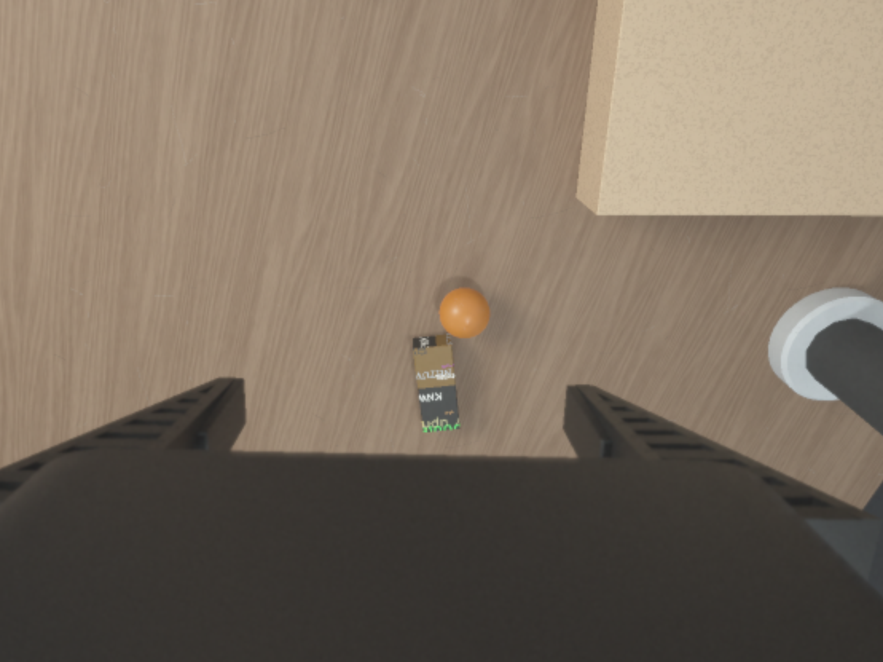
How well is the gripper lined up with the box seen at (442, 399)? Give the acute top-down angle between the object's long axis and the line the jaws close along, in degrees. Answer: 82°
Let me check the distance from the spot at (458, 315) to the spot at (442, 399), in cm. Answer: 8 centimetres
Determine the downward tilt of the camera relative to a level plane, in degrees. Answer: 63°
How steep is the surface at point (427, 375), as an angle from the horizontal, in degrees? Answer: 0°
